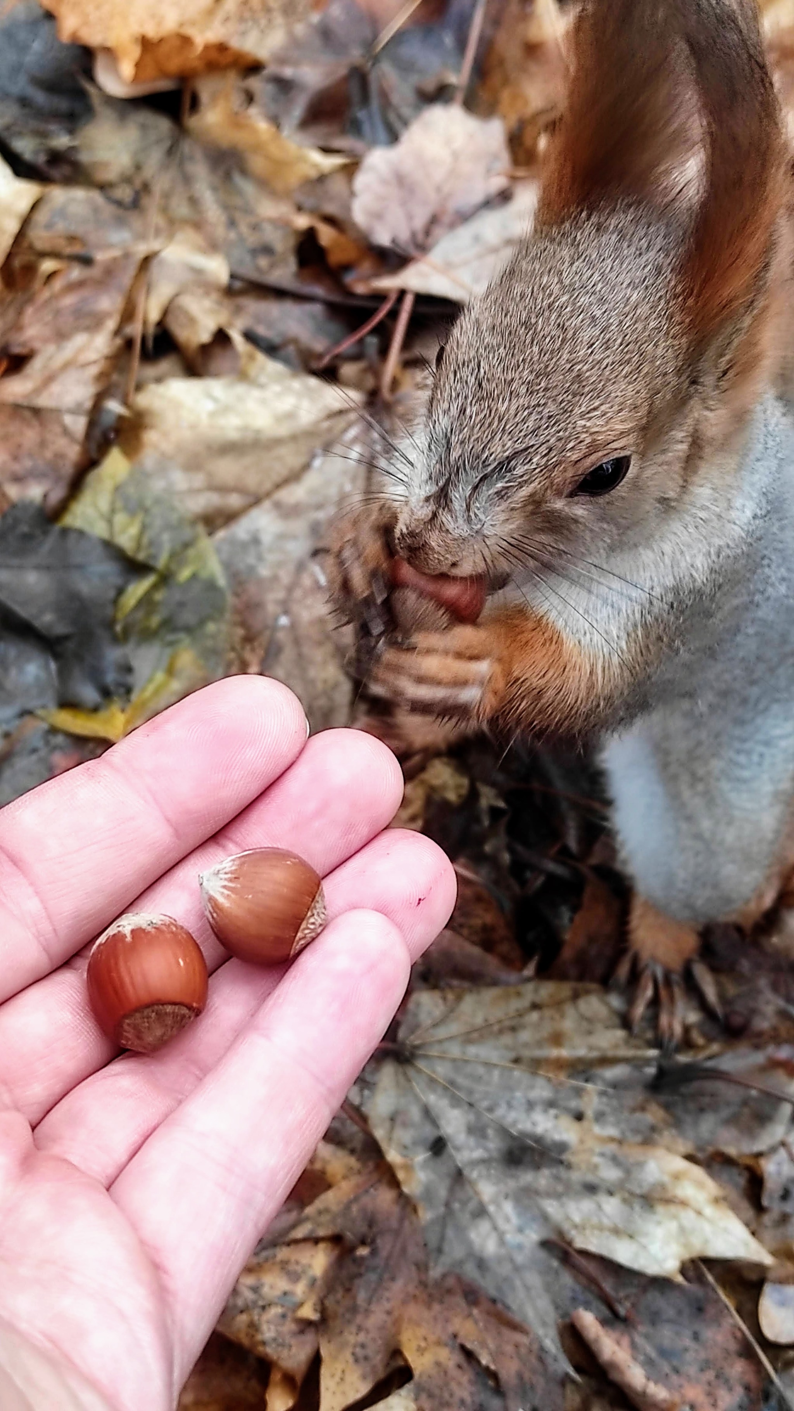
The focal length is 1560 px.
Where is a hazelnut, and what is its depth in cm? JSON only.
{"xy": [146, 981], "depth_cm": 22.6}
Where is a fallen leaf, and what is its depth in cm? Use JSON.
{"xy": [541, 1144], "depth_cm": 27.7}
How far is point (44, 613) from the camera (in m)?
0.30
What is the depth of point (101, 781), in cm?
24.6
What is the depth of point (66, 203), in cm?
35.0
